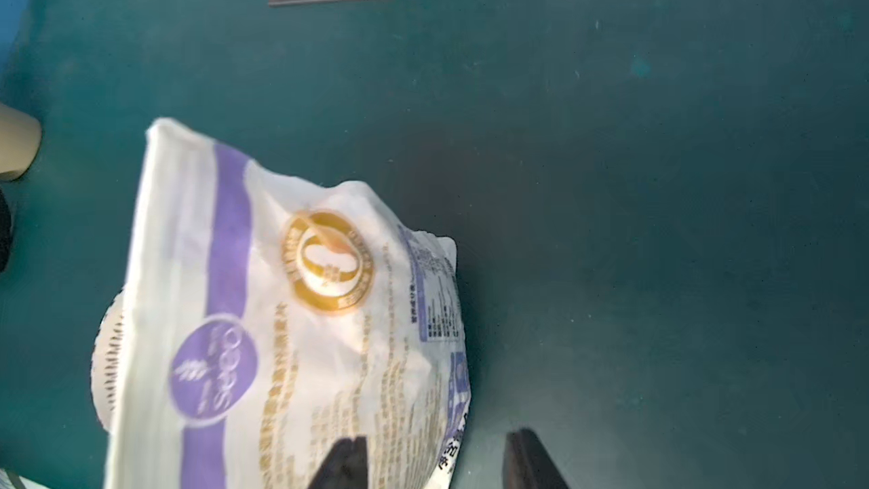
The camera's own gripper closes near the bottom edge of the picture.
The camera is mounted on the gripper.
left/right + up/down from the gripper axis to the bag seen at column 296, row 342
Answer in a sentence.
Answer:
You'd move 4.5 cm to the left and 2.2 cm down.
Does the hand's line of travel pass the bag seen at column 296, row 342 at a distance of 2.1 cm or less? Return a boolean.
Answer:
false
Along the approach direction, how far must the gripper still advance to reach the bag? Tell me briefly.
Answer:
About 6.2 cm.
